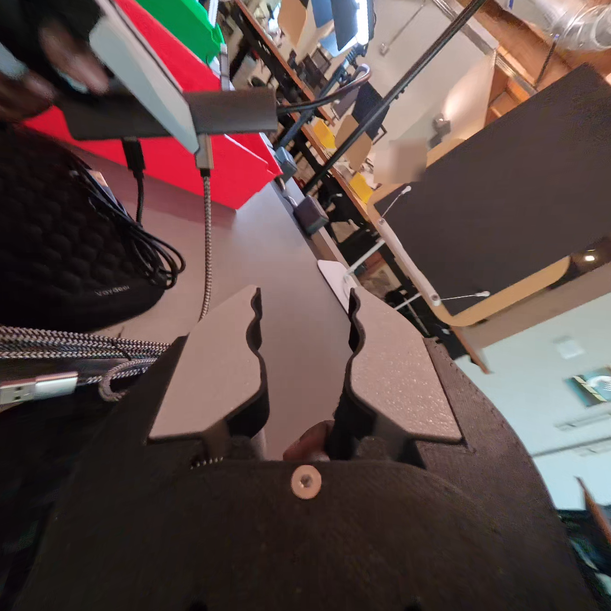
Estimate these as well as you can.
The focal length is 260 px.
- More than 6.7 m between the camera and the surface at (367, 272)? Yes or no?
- no
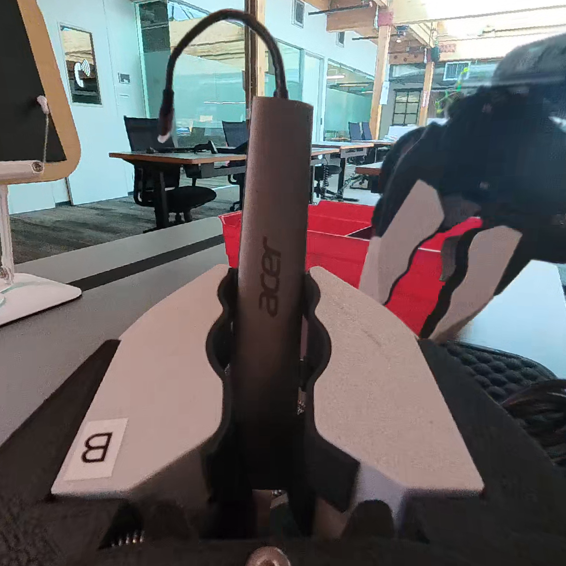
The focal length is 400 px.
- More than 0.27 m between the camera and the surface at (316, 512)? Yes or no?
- no
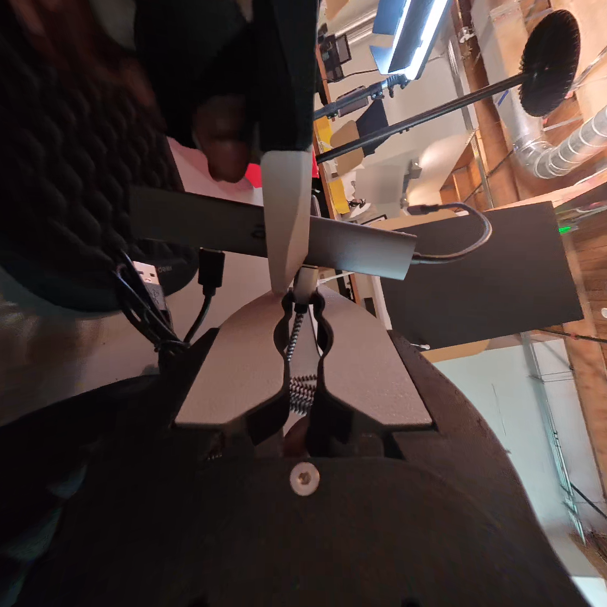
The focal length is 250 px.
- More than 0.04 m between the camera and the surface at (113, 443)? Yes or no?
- yes
